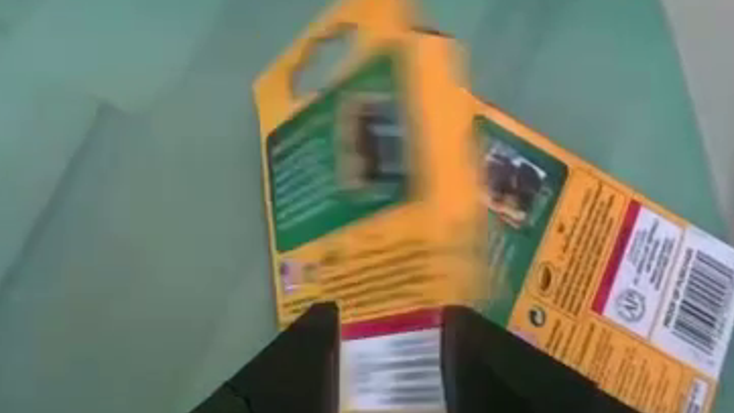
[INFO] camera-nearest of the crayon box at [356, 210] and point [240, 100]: The crayon box at [356, 210].
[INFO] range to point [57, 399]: 15.9 centimetres.
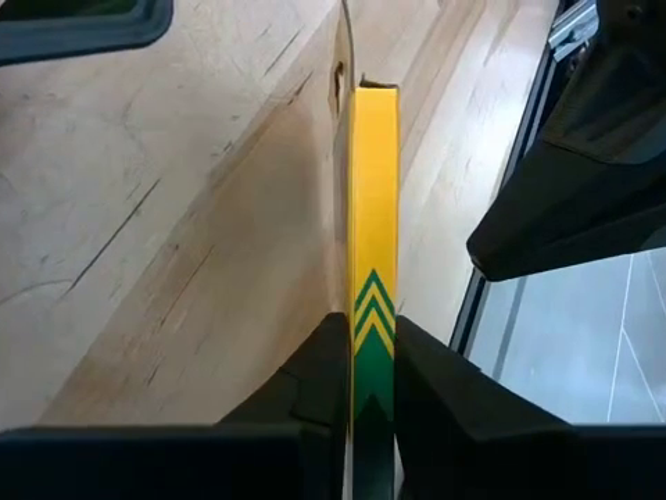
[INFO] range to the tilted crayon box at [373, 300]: 9.1 centimetres.
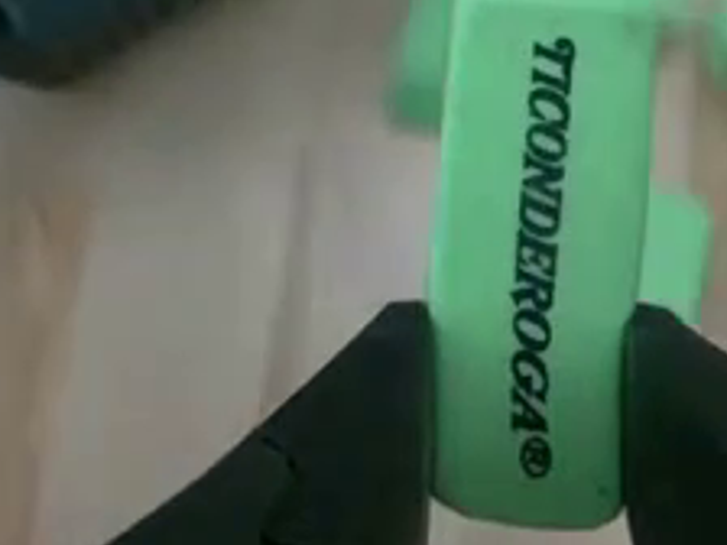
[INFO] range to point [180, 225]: 24.2 centimetres.
